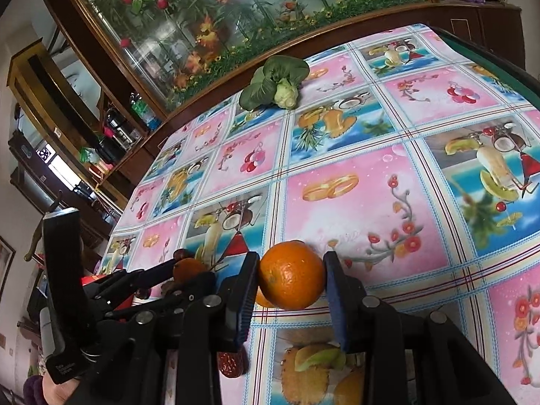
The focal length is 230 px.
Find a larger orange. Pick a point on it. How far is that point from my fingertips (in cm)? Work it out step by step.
Where the fingertips would meet: pixel (291, 264), depth ~ 12.9 cm
Larger orange: pixel (291, 270), depth ~ 9.9 cm
Ahead = object depth - fingertip depth = 9.9 - 12.9 = -3.0 cm
Right of the fingertips ~ 0.0 cm
Down from the fingertips ~ -0.5 cm
Total distance = sqrt(ahead**2 + right**2 + down**2) = sqrt((-3.0)**2 + 0.0**2 + (-0.5)**2) = 3.0 cm
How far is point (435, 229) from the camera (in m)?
0.129
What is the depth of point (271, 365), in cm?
12.2
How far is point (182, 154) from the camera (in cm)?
46.8
